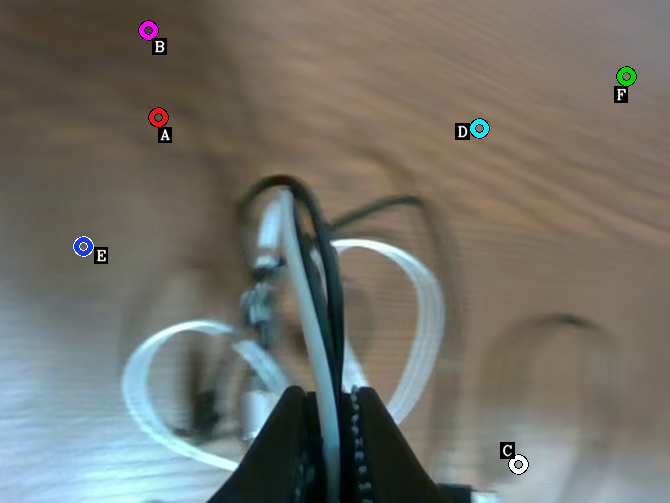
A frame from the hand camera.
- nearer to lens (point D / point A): Point A.
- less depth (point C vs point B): Point B.
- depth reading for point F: 37.5 centimetres.
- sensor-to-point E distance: 18.4 centimetres.
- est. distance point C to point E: 33.5 centimetres.
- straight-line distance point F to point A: 37.6 centimetres.
